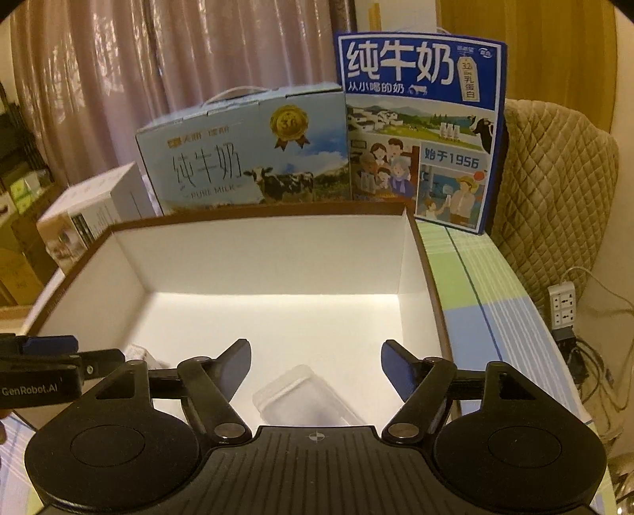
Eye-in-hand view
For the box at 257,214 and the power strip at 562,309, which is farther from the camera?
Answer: The power strip.
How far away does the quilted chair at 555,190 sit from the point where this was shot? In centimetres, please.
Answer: 42.2 cm.
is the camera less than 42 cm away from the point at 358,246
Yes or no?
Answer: Yes.
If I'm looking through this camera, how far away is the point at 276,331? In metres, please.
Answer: 0.306 m.
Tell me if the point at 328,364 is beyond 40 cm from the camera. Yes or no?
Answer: No.
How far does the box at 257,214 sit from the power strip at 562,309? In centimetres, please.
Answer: 71.3 cm.
